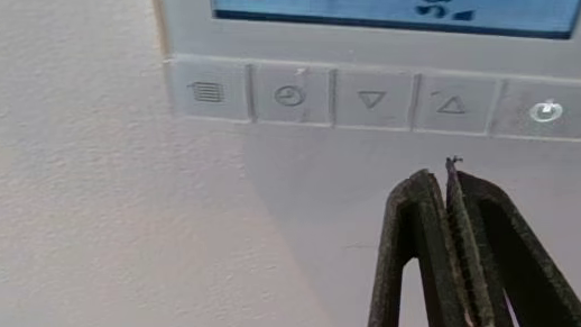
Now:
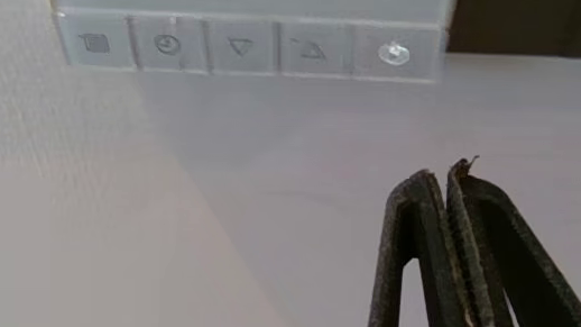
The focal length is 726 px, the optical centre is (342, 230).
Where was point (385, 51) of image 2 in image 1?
[537, 108]
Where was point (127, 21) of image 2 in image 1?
[247, 70]
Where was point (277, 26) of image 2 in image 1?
[417, 78]
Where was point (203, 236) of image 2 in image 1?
[287, 288]
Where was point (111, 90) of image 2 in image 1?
[208, 137]
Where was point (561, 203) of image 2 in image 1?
out of view
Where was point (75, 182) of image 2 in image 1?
[156, 230]
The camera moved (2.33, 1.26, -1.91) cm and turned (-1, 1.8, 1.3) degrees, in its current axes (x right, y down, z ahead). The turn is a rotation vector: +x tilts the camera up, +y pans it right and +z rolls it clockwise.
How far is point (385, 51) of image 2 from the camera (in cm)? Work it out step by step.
Same point in image 1: (537, 108)
Lens distortion: small
Corrected for the turn = (537, 108) rotated by (1, -1.8, -1.3) degrees = (510, 92)
Disparity in x = 510 - 385 = 125 px
Pixels from centre = 510 - 342 = 168 px
Depth = (focal length * move right - pixels from centre * move ahead) / disparity = (726 * 2.33 - 168 * (-1.91)) / 125 = (1691.58 - (-320.88)) / 125 = 2012.46 / 125 = 16.1 cm
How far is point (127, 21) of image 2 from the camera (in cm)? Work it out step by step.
Same point in image 1: (247, 70)
Lens distortion: small
Corrected for the turn = (247, 70) rotated by (1, -1.8, -1.3) degrees = (219, 58)
Disparity in x = 219 - 127 = 92 px
Pixels from centre = 219 - 342 = -123 px
Depth = (focal length * move right - pixels from centre * move ahead) / disparity = (726 * 2.33 - (-123) * (-1.91)) / 92 = (1691.58 - 234.93) / 92 = 1456.65 / 92 = 15.8 cm
